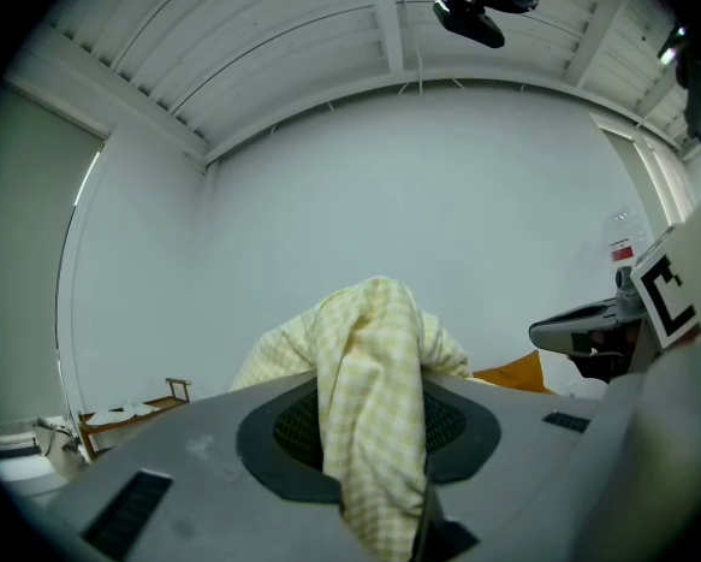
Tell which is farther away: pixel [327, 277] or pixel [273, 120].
Pixel [273, 120] sits farther back.

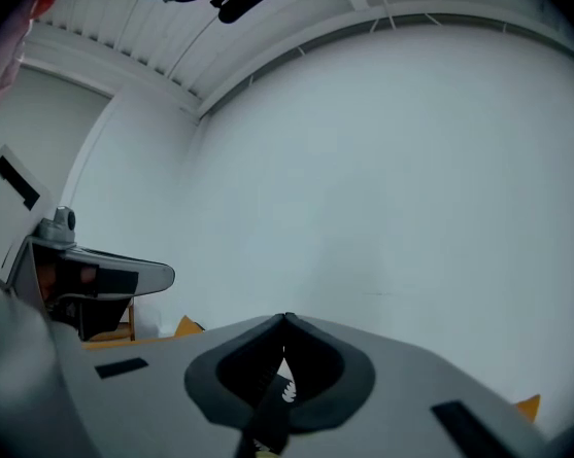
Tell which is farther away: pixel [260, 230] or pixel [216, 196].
Pixel [216, 196] sits farther back.

